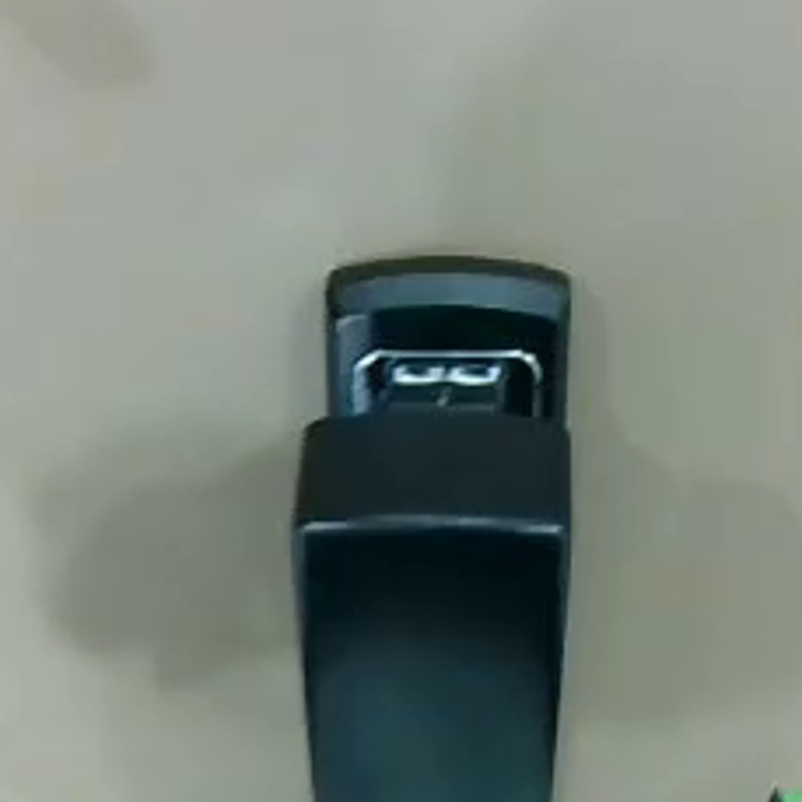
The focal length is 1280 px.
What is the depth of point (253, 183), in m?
0.166
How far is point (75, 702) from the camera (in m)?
0.198
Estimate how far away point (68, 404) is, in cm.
17.9
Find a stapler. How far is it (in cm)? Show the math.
Location: (439, 726)
Edge pixels: (302, 667), (562, 667)
Size in pixels = 562 − 302 = 260 px
True size ≈ 2.7 cm
Depth = focal length × true size ÷ size in pixels = 1280 × 2.7 ÷ 260 = 13.3 cm
